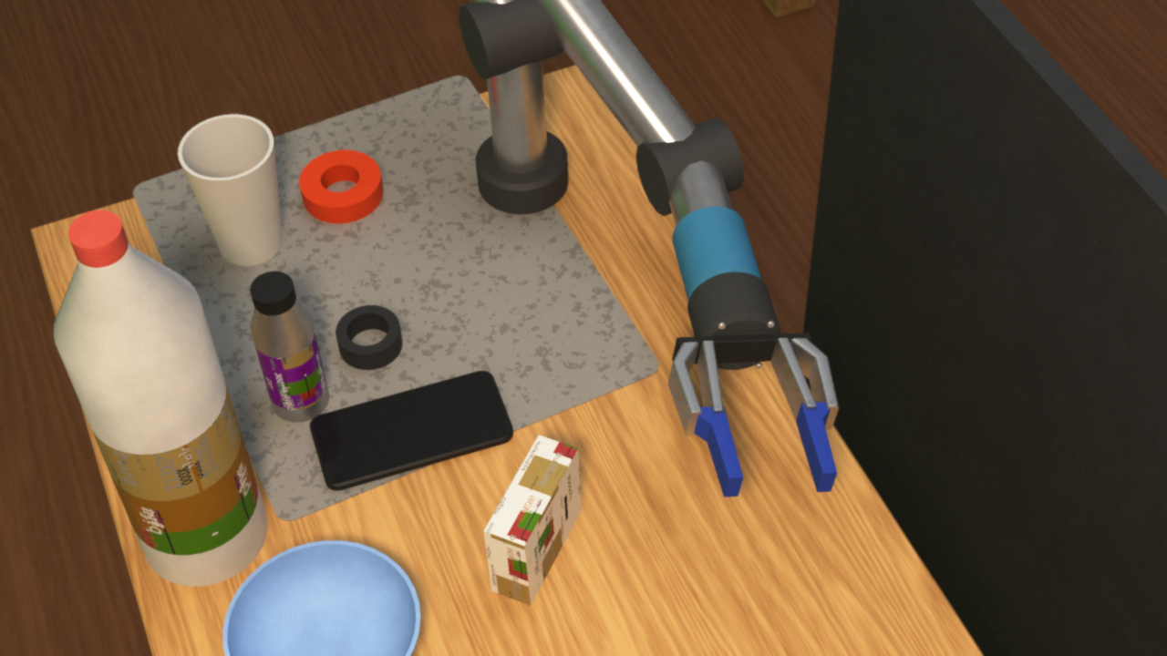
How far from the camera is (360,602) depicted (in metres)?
1.140

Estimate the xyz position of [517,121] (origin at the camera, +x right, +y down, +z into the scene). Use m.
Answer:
(-0.052, -0.161, 1.319)

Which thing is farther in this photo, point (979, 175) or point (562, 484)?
point (979, 175)

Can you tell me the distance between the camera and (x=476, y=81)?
2.664m

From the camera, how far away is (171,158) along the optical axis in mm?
2572

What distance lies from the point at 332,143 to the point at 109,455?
45.9 cm

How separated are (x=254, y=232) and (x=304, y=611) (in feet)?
1.085

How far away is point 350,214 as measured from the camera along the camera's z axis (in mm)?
1375

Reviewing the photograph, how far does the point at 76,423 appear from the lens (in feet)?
7.377

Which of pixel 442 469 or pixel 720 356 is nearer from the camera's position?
pixel 720 356

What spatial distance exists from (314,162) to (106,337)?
451mm

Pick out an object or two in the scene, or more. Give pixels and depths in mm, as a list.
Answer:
- bottle (159,407): 1014 mm
- box (533,519): 1099 mm

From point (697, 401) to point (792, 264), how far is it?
52.19 inches

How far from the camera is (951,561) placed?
5.807 feet

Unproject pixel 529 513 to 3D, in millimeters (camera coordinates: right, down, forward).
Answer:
(-35, 121, 1102)

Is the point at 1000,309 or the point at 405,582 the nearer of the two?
the point at 405,582

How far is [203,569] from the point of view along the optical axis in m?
1.148

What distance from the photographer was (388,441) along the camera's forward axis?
1226mm
